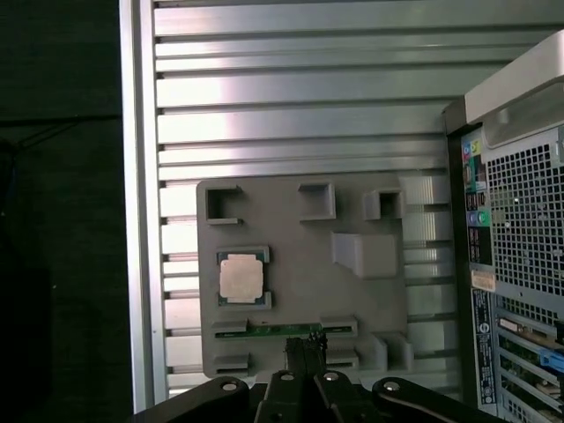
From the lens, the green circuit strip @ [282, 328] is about 360 mm away.
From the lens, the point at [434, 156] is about 383 mm away.
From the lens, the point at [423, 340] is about 377 mm away.
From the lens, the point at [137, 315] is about 370 mm away.
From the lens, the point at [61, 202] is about 1209 mm away.
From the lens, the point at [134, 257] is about 372 mm away.
